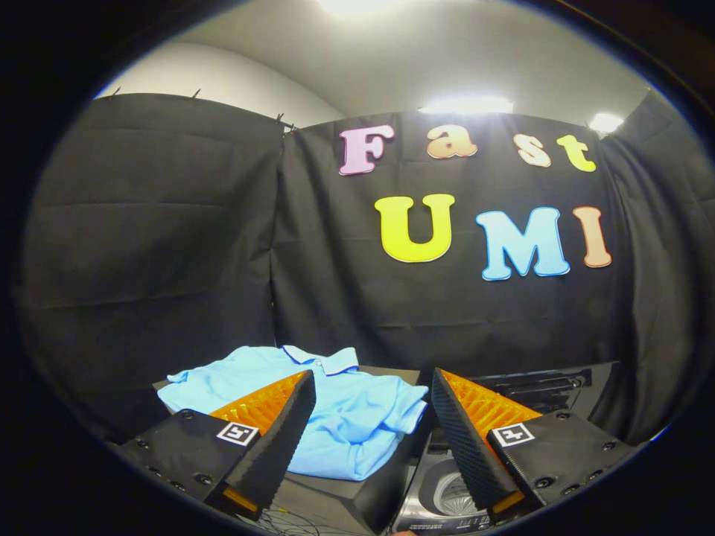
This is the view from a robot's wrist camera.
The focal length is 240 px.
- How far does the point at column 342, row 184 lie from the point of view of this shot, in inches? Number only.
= 42
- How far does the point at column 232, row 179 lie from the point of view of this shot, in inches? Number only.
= 35
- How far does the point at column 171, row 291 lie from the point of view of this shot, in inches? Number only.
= 25
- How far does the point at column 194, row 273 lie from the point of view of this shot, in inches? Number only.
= 28
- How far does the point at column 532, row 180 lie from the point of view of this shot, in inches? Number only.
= 31
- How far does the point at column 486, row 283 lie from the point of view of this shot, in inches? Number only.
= 33
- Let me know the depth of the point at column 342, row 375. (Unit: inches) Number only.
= 13
